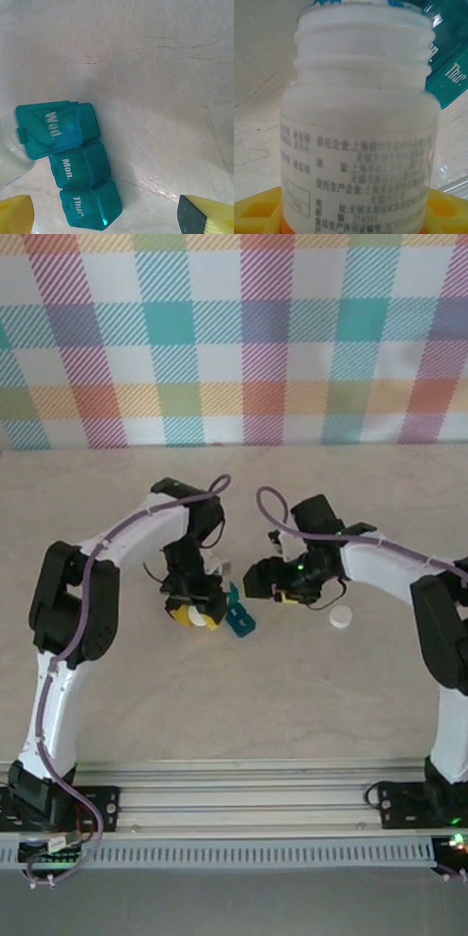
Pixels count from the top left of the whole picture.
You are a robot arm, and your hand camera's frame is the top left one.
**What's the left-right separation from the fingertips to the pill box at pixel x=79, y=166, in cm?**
About 1.7 cm left, I think.

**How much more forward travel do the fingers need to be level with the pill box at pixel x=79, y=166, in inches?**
Around 1.7 in forward.

